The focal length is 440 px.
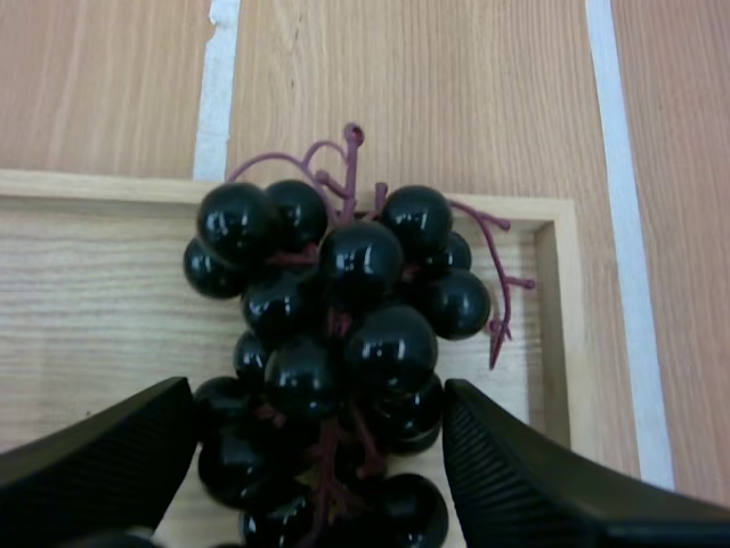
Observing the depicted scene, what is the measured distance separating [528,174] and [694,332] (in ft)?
0.289

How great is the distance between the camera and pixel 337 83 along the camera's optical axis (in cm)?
17.9

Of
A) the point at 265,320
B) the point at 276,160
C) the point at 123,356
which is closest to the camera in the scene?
the point at 265,320

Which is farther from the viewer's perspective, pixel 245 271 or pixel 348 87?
pixel 348 87

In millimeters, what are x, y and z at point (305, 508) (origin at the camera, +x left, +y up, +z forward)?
(15, -55, 104)

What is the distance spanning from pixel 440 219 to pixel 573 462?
70 millimetres

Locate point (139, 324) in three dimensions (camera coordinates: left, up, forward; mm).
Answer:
(76, -16, 147)

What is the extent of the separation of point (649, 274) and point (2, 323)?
233 mm

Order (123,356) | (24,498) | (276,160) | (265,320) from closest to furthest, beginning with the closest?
(24,498)
(265,320)
(123,356)
(276,160)

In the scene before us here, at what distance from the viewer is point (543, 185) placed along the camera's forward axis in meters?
0.177

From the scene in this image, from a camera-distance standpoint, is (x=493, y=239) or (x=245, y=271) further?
(x=493, y=239)

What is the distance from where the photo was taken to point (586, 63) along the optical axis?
18.9 centimetres

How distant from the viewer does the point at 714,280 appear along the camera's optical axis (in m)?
0.174

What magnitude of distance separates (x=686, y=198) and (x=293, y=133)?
16.2cm

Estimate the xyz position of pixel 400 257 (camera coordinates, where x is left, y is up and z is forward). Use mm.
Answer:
(-8, 5, 109)

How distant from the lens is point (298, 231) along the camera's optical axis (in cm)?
11.7

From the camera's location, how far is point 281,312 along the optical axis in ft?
0.343

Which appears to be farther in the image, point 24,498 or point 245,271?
point 245,271

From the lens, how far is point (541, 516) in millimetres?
61

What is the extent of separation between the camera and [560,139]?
0.181 m

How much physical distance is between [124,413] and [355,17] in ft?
0.574

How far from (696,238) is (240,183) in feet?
0.583

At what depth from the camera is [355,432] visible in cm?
11.2
